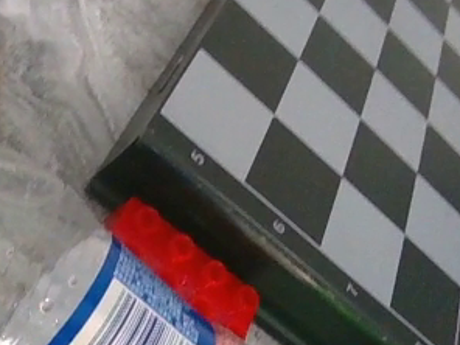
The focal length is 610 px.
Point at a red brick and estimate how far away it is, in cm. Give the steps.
Position in the image: (179, 271)
Endpoints: (117, 209), (252, 324)
Span in the image = √((252 − 117)² + (324 − 209)²) = 177 px
True span ≈ 6.5 cm
Depth = focal length × true span / span in the image = 610 × 6.5 / 177 = 22.4 cm
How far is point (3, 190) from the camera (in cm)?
15.1
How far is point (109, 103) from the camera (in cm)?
25.3
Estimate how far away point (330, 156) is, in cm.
25.3
